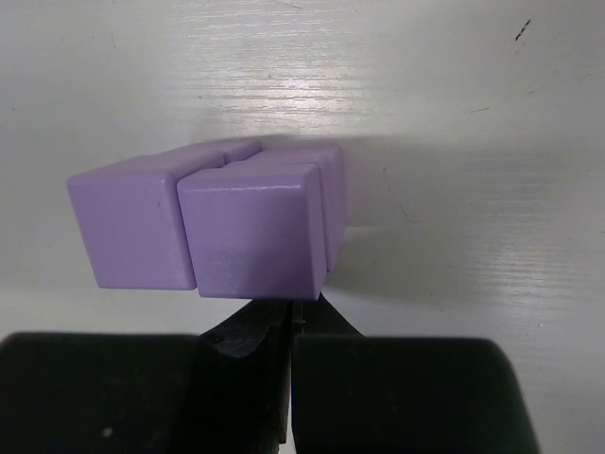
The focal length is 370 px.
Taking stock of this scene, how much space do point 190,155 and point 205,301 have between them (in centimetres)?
8.5

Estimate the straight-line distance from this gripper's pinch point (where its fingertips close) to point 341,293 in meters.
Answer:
0.020

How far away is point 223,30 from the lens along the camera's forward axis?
0.411ft

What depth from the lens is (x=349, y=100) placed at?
125 mm

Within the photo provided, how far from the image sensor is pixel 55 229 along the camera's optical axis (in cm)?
16.9

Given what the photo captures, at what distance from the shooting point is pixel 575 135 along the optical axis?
11.4cm

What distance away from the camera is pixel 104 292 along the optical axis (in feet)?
0.579

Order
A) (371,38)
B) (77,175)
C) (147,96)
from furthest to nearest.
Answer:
(147,96) → (371,38) → (77,175)

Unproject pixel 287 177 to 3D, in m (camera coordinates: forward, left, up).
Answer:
(0.078, 0.005, 0.010)

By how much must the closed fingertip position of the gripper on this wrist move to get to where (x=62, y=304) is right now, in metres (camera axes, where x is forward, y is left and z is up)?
(0.036, 0.119, -0.021)

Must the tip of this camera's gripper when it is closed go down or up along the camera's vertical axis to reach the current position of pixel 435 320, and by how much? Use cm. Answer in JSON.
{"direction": "down", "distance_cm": 1.9}

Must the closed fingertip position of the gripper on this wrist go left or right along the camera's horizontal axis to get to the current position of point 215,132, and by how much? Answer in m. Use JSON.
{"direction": "left", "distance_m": 0.030}

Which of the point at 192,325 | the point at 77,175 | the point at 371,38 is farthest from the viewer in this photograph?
the point at 192,325

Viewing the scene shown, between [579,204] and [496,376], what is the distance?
0.116 metres

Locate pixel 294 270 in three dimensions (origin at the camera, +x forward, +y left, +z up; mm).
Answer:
(83, 4, -10)

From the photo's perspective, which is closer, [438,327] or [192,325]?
[438,327]

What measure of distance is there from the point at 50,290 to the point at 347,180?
15.9 cm

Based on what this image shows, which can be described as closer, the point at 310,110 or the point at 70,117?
the point at 310,110

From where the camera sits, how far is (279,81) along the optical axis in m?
0.127

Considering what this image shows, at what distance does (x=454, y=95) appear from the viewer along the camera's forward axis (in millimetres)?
118

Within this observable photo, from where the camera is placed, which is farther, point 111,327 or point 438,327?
point 111,327

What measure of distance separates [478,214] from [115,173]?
0.369 ft

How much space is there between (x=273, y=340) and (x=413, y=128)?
8.5 centimetres

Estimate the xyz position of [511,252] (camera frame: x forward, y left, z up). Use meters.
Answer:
(0.130, -0.071, -0.010)

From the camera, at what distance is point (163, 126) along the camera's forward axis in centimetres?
14.1

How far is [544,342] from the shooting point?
13.9 cm

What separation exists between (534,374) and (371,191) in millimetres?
98
